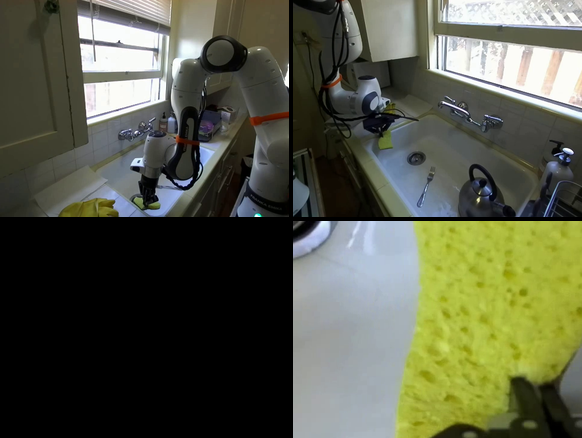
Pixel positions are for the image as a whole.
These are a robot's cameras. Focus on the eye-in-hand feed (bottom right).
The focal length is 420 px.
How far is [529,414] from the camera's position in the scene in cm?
13.2

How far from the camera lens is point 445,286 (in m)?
0.157

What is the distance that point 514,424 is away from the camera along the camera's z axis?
0.413 feet

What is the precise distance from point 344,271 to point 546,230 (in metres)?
0.206

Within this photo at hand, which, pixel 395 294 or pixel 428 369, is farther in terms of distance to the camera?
pixel 395 294

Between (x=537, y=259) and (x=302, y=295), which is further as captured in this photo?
(x=302, y=295)

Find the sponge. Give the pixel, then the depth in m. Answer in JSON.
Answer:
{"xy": [505, 293], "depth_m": 0.153}

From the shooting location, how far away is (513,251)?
0.150 metres

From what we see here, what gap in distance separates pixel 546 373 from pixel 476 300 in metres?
0.038

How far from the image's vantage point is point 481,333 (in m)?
0.157

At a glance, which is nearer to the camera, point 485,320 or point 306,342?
point 485,320

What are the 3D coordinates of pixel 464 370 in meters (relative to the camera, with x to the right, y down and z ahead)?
(0.010, 0.016, 0.160)

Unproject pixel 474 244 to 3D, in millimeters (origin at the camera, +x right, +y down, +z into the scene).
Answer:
(13, -30, 151)

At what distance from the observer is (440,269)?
0.156m

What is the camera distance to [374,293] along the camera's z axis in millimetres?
323

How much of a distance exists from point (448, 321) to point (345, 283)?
0.184m

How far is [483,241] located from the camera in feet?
0.495
